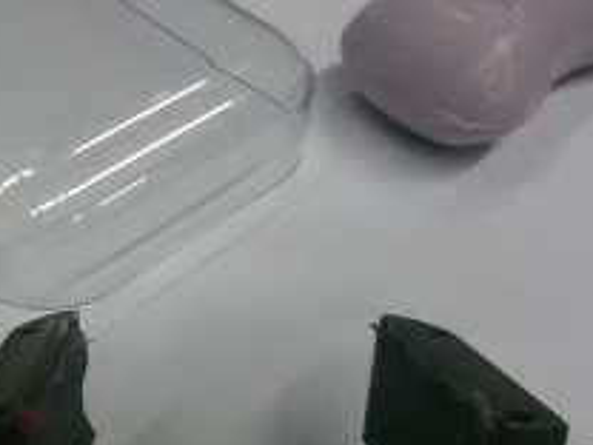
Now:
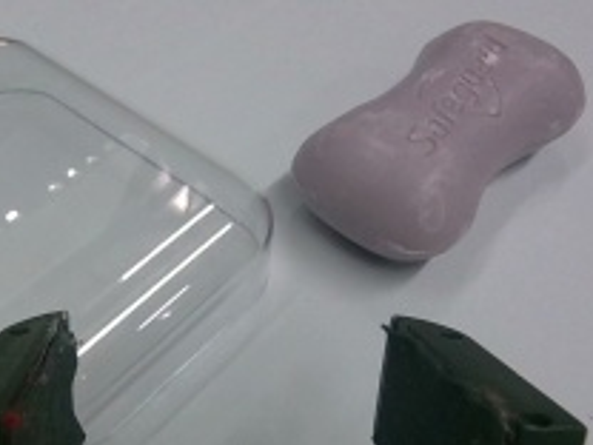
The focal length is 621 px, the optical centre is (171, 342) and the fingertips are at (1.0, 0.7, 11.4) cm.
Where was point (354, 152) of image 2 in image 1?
[414, 11]
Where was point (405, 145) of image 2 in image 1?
[474, 5]
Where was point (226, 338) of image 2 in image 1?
[250, 208]
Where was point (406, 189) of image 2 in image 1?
[471, 48]
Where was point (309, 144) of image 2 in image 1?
[366, 10]
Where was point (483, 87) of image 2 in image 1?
out of view
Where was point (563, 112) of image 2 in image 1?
out of view
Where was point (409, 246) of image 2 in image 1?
[467, 118]
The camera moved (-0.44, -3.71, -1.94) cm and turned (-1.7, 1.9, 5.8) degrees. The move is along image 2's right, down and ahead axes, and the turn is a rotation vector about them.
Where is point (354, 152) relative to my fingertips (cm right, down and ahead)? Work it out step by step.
In image 1: (414, 11)
Lens distortion: small
Without the rotation = (414, 11) rotated by (1.7, -1.9, -5.8) degrees = (359, -31)
Disparity in y = -31 - 152 = -183 px
Pixels from centre = -31 - 342 = -373 px
Depth = (focal length * move down - pixels from centre * move ahead) / disparity = (621 * (-3.71) - (-373) * (-1.94)) / (-183) = (-2303.91 - 723.62) / (-183) = -3027.53 / (-183) = 16.5 cm
Right of the camera = (x - centre x) * depth / focal length = (354 - 171) * 16.5 / 621 = 4.9 cm
Down from the camera = (y - centre y) * depth / focal length = (152 - 342) * 16.5 / 621 = -5.0 cm
From the fingertips = (right, down, depth) - fingertips = (4.9, -5.0, 16.5) - (1.0, 0.7, 11.4) = (3.9, -5.7, 5.1) cm
Between the fingers? no
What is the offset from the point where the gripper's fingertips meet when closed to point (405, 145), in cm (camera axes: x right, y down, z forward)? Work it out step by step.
In image 1: (474, 5)
Lens distortion: small
Without the rotation = (474, 5) rotated by (1.7, -1.9, -5.8) degrees = (418, -42)
Disparity in y = -42 - 145 = -187 px
Pixels from centre = -42 - 342 = -384 px
Depth = (focal length * move down - pixels from centre * move ahead) / disparity = (621 * (-3.71) - (-384) * (-1.94)) / (-187) = (-2303.91 - 744.96) / (-187) = -3048.87 / (-187) = 16.3 cm
Right of the camera = (x - centre x) * depth / focal length = (405 - 171) * 16.3 / 621 = 6.1 cm
Down from the camera = (y - centre y) * depth / focal length = (145 - 342) * 16.3 / 621 = -5.2 cm
From the fingertips = (right, down, depth) - fingertips = (6.1, -5.2, 16.3) - (1.0, 0.7, 11.4) = (5.1, -5.9, 4.9) cm
Between the fingers? no
